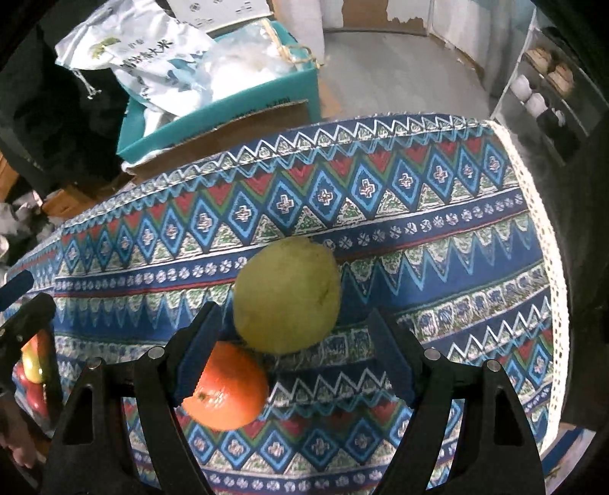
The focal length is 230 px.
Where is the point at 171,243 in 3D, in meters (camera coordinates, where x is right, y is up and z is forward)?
(-0.116, 0.002, 0.200)

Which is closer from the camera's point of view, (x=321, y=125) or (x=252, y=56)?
(x=321, y=125)

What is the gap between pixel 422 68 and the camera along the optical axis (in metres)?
0.74

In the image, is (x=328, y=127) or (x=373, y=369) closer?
(x=373, y=369)

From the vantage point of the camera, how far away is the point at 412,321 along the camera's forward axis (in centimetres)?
15.8

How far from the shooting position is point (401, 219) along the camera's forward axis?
0.18 meters

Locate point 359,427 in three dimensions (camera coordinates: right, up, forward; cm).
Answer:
(5.1, -14.2, 13.8)

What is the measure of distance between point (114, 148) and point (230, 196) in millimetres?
618

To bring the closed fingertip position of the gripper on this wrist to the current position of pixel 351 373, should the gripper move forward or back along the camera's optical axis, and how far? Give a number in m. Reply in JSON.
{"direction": "forward", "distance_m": 0.026}

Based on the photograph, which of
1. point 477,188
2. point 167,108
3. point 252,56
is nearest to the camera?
point 477,188

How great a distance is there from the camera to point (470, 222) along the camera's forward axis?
164 millimetres

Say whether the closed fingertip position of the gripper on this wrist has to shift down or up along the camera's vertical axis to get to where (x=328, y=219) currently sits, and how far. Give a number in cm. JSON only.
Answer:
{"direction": "up", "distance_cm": 5.9}

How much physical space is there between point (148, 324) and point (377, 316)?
205 millimetres

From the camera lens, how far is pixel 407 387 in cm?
6.4

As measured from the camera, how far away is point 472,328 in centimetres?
14.0

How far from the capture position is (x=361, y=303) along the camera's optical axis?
171mm

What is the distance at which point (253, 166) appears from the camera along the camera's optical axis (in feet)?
0.64

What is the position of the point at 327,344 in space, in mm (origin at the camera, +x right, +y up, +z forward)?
(24, -74, 166)

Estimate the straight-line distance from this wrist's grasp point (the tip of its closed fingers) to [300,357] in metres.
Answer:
0.06

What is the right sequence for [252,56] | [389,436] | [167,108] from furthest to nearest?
[167,108]
[252,56]
[389,436]

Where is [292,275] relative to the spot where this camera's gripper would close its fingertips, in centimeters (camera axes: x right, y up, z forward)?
(-0.2, 2.1, -0.5)

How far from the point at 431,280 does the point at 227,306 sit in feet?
0.55

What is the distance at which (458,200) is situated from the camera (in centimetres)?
17.0

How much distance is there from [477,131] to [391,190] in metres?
0.13

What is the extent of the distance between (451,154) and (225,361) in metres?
0.25

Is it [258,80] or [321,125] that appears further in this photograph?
[258,80]

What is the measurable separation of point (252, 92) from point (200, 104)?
0.11m
